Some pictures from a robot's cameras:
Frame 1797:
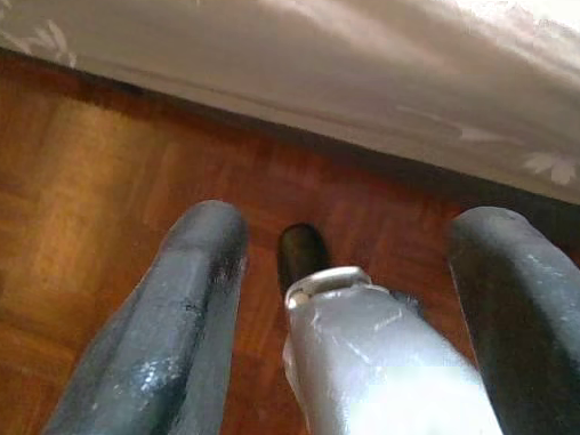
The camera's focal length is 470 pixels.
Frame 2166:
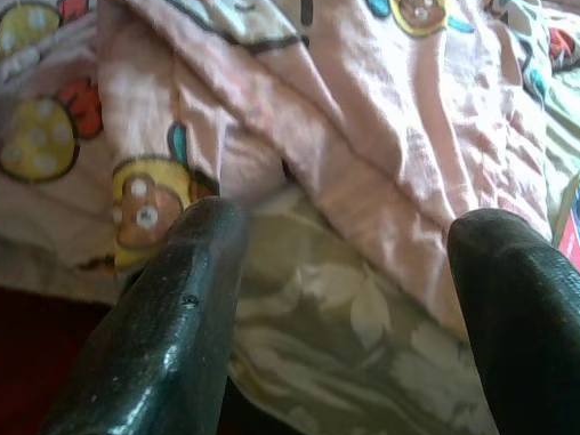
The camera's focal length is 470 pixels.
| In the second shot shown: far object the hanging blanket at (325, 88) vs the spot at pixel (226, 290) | The hanging blanket at (325, 88). |
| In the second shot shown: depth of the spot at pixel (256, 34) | 14.3 inches. |
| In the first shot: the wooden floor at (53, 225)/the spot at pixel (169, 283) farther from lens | The wooden floor at (53, 225). |
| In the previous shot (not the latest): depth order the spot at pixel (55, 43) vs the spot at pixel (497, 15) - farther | The spot at pixel (55, 43). |
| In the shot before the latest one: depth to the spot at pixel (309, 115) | 13.6 inches. |
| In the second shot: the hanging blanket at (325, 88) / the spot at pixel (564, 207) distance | 8.8 inches. |
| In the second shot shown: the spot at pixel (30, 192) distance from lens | 13.6 inches. |
